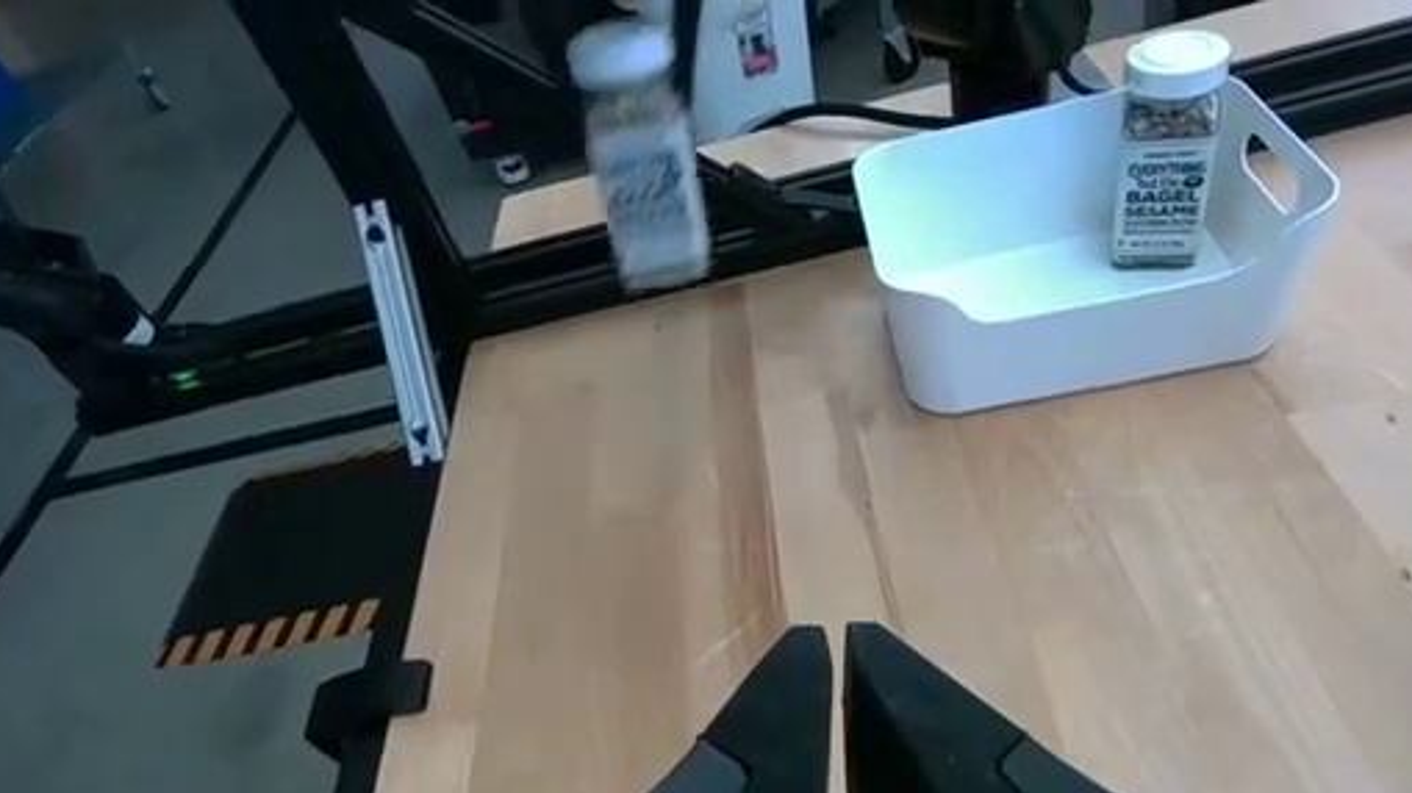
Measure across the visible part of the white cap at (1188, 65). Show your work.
Physical span ≈ 4.2 cm
Edge pixels: (1127, 65), (1227, 65)
Apparent span = 1227 - 1127 = 100 px
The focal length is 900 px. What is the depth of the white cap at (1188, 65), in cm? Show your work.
Depth = focal length · physical span / apparent span = 900 · 4.2 / 100 = 37.8 cm
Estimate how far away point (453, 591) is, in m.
0.445
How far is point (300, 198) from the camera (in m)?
2.823
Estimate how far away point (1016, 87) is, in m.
0.499
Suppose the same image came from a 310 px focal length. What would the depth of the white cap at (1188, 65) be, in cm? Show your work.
Depth = focal length · physical span / apparent span = 310 · 4.2 / 100 = 13.0 cm
